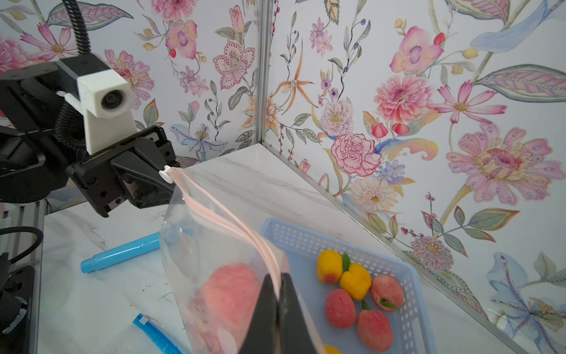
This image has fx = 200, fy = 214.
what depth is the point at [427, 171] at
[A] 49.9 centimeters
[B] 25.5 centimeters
[A]
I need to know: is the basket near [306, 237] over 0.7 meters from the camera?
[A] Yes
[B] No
[B]
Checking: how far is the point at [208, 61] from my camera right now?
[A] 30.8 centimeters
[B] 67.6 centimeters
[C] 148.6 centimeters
[B]
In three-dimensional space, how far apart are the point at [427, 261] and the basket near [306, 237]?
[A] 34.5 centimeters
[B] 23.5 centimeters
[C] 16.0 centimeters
[A]
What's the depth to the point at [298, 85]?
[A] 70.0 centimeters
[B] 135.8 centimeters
[A]
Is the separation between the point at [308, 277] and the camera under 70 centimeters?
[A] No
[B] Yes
[B]
